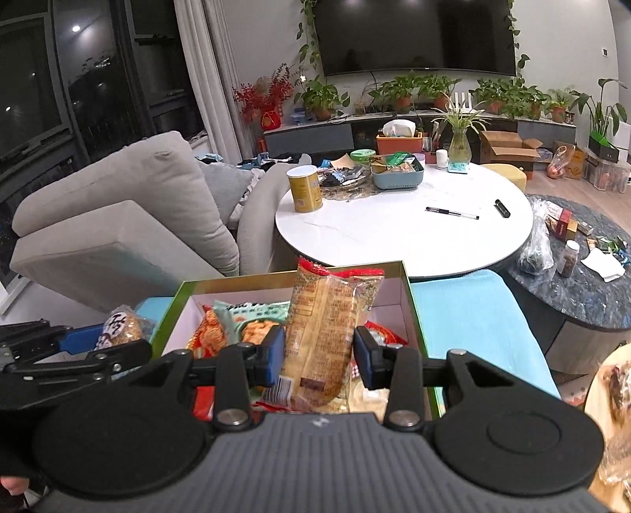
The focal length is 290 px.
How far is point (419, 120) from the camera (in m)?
1.869
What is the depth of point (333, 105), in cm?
199.1
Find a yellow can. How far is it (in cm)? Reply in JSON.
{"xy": [304, 188], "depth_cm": 78.5}
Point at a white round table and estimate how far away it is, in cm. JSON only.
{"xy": [394, 233], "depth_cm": 66.4}
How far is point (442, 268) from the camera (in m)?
0.533
